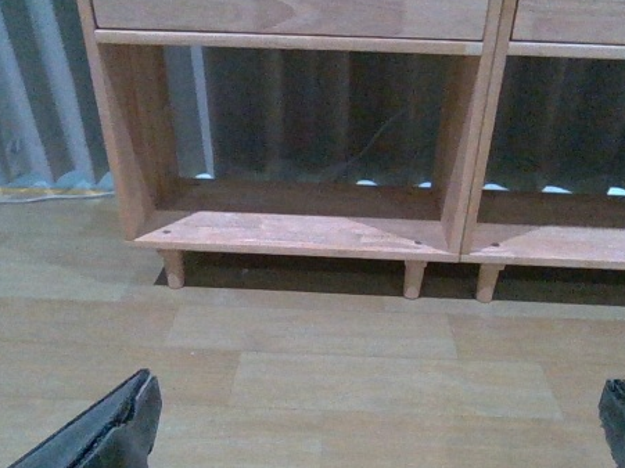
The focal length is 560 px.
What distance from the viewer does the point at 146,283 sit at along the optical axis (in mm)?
1057

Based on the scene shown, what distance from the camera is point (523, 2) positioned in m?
0.78

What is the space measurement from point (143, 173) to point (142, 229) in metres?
0.10

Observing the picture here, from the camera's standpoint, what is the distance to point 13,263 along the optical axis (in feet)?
3.59

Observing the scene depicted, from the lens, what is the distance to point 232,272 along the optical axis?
3.636 feet

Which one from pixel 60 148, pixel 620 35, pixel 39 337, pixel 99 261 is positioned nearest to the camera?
pixel 620 35

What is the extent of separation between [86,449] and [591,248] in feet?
3.51

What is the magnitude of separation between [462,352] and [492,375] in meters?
0.07

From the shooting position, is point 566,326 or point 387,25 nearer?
point 387,25

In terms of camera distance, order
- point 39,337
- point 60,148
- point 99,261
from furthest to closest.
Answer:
point 60,148, point 99,261, point 39,337

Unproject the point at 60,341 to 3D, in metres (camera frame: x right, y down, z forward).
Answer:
(-0.411, 0.175, 0.899)

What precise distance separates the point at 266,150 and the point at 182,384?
0.57m

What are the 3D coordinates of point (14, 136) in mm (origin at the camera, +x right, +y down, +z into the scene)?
(-688, -224, 1313)

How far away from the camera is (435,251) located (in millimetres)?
984

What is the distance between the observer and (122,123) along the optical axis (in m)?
0.95

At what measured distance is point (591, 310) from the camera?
1.00m

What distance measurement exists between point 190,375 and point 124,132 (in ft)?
1.40

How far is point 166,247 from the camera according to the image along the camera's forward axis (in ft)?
3.30

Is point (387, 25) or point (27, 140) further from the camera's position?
point (27, 140)

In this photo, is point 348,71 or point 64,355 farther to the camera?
point 348,71

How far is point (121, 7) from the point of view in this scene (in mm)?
834

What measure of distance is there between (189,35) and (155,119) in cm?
29.0

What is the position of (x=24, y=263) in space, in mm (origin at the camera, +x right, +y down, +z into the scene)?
(-565, 59, 1095)
